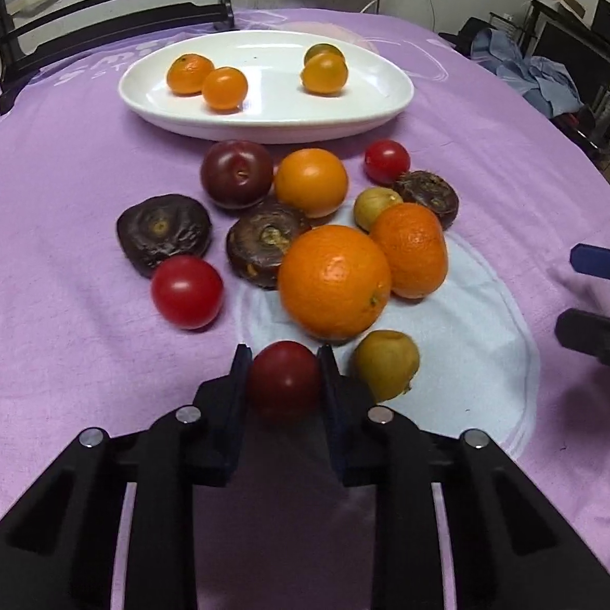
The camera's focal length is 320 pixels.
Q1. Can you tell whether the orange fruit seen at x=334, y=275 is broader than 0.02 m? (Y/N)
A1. Y

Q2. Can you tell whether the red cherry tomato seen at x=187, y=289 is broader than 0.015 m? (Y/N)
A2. Y

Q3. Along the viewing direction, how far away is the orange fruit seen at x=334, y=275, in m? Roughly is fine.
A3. ~0.11 m

